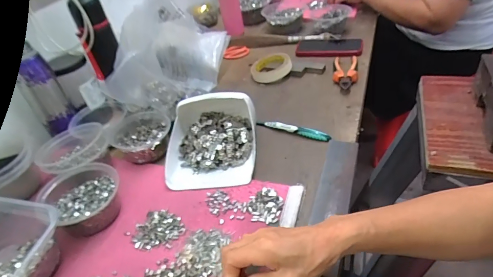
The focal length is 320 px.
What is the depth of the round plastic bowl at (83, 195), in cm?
50.3
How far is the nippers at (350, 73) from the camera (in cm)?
72.6
